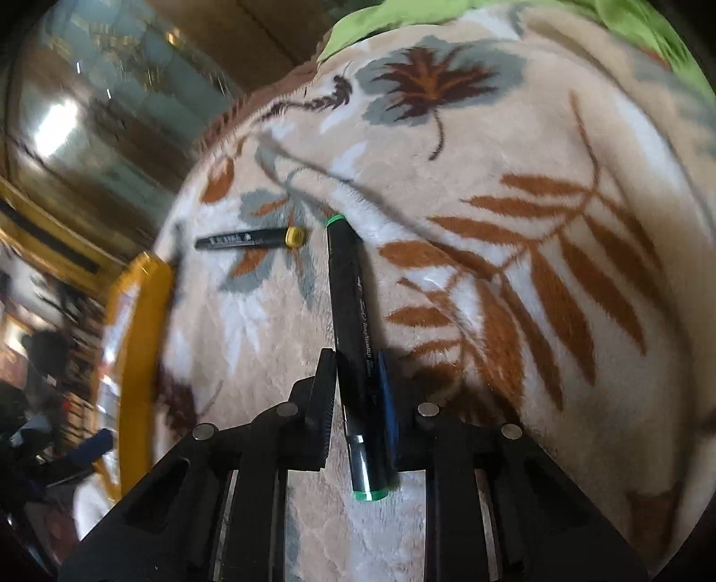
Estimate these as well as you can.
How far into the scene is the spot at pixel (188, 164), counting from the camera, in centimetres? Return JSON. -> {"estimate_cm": 106.8}
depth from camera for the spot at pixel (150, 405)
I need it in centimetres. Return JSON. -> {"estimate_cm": 21.9}
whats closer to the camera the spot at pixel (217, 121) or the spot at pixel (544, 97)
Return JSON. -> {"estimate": "spot at pixel (544, 97)"}
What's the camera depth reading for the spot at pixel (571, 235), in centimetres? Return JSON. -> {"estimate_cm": 7.8}
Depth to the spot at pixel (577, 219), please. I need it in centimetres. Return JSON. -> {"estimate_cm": 7.7}
